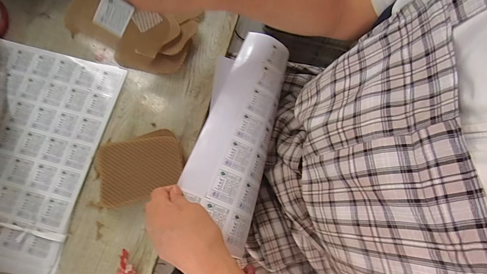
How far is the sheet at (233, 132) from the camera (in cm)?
39.2
